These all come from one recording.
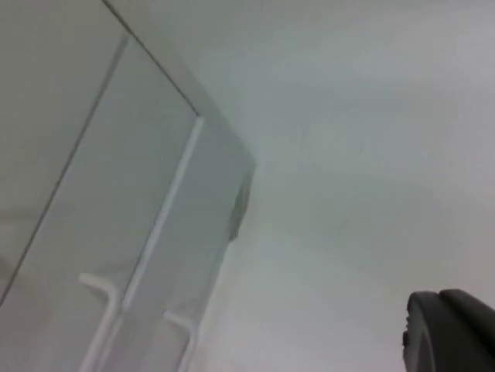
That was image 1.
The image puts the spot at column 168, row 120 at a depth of 0.288 meters.
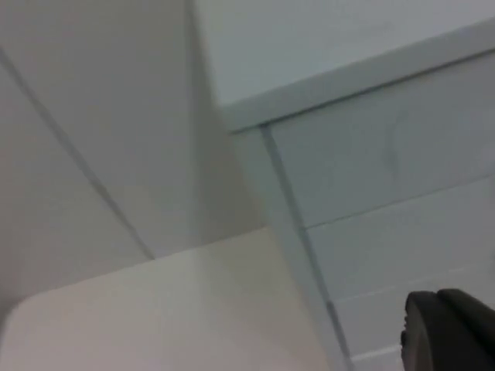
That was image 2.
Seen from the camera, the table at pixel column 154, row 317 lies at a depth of 0.590 meters.
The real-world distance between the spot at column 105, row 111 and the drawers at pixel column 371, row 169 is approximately 0.333 meters.
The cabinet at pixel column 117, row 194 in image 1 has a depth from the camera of 0.262 meters.
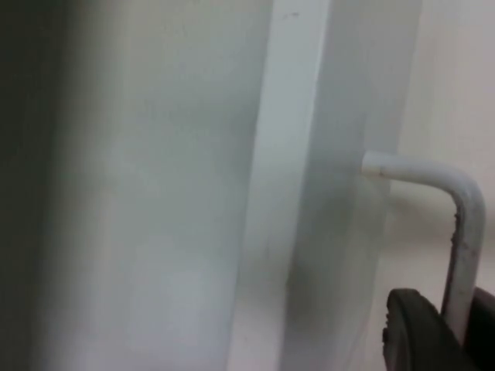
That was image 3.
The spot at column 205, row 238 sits 0.210 meters from the camera.
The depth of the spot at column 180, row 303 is 0.215 meters.
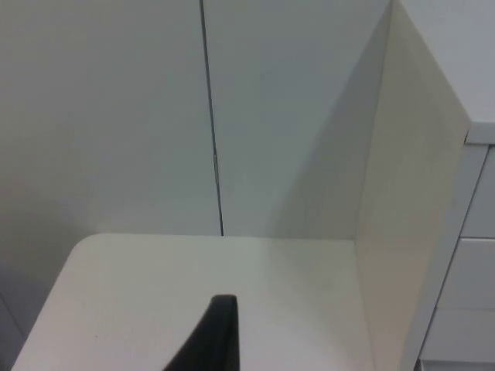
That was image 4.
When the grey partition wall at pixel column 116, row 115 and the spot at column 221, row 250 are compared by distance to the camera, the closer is the grey partition wall at pixel column 116, row 115.
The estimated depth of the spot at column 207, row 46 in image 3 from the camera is 0.202 meters.
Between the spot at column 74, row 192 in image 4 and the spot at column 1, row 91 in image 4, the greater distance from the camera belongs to the spot at column 74, row 192 in image 4.
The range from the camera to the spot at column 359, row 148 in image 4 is 0.599 meters.
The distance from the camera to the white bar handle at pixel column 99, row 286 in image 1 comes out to 0.263 meters.
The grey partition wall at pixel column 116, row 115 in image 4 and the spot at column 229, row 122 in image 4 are 0.139 meters apart.
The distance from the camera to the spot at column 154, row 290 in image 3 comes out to 0.219 meters.
